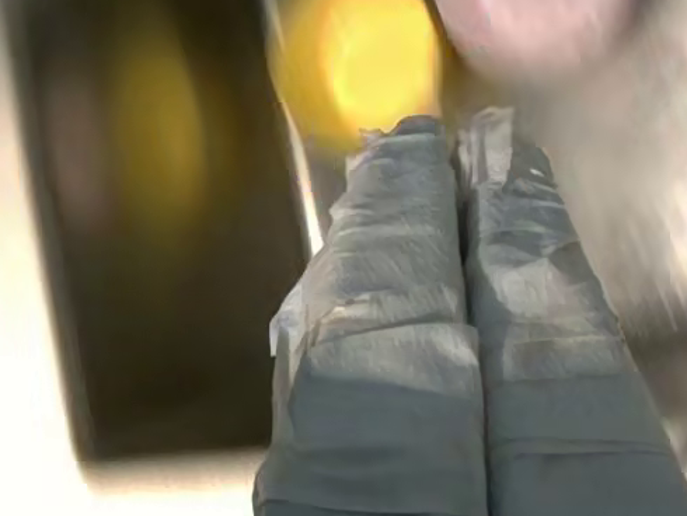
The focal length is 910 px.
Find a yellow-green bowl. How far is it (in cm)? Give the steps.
Pixel: (356, 46)
Opposite edges: (275, 82), (428, 10)
Span in the image = √((428 − 275)² + (82 − 10)²) = 169 px
True span ≈ 11.5 cm
Distance from the camera = focal length × true span ÷ span in the image = 910 × 11.5 ÷ 169 = 61.9 cm
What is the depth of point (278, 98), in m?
0.644
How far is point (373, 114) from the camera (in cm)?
58.6
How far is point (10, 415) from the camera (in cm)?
49.6
